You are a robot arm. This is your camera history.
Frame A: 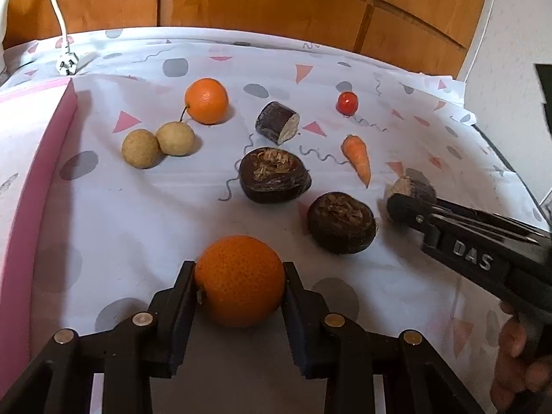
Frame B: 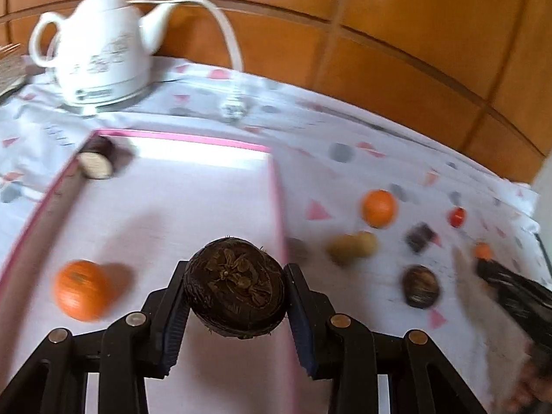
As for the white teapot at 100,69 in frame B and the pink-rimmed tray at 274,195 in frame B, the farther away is the white teapot.
